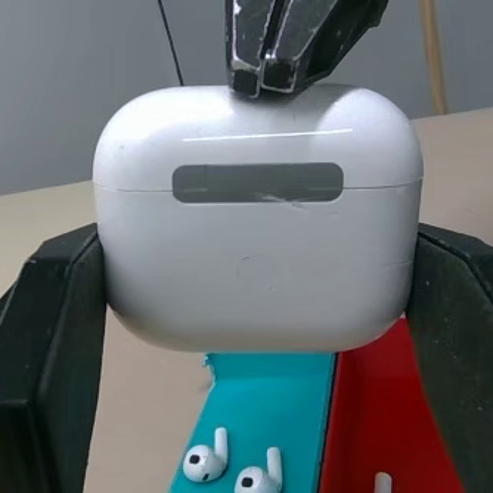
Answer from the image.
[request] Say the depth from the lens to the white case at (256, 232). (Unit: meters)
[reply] Looks like 0.087 m.
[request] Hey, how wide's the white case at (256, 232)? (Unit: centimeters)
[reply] Approximately 4.9 cm.
